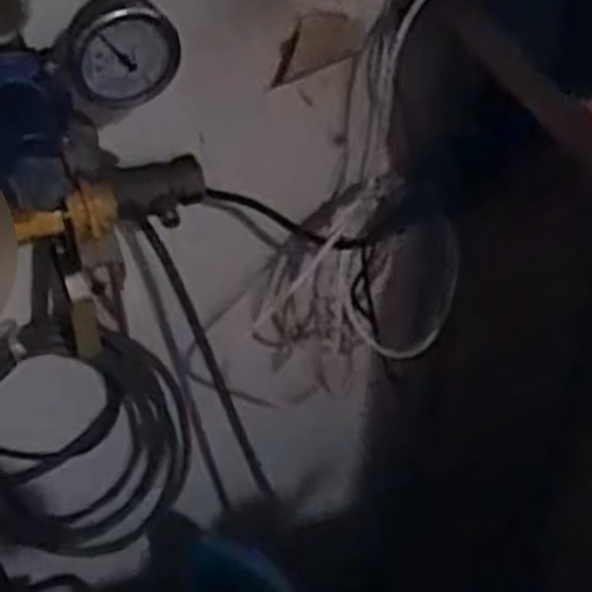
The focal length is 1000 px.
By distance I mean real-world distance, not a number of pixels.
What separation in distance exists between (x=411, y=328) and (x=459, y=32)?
0.943 ft

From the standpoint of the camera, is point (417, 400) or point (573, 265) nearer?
point (573, 265)

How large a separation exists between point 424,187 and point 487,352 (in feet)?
0.723

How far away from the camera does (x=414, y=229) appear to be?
795mm

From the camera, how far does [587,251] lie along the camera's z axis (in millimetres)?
846

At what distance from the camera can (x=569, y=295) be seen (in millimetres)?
881

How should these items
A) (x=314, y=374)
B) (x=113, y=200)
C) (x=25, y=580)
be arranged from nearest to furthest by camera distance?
(x=113, y=200) < (x=314, y=374) < (x=25, y=580)

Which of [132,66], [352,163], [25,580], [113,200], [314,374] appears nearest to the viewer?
[132,66]

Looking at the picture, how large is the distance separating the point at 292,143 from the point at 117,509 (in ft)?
1.282

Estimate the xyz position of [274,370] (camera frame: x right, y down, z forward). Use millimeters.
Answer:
(-21, 70, 937)

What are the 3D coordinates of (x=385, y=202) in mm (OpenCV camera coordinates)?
(64, -68, 743)

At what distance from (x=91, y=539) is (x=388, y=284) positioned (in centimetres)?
37.6

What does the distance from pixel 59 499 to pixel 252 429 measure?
207mm

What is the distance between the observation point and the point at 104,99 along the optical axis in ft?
1.949

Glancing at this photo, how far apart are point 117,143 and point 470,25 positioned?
0.812 feet

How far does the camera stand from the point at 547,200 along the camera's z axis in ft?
2.603

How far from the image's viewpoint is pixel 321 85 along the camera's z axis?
0.737 meters

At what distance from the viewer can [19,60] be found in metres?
0.544

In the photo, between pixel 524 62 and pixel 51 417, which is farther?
pixel 51 417

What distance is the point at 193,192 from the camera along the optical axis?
26.24 inches

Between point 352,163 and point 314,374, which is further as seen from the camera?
point 314,374

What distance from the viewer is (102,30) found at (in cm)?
54.3

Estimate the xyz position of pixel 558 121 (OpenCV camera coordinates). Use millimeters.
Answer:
(183, -122, 739)
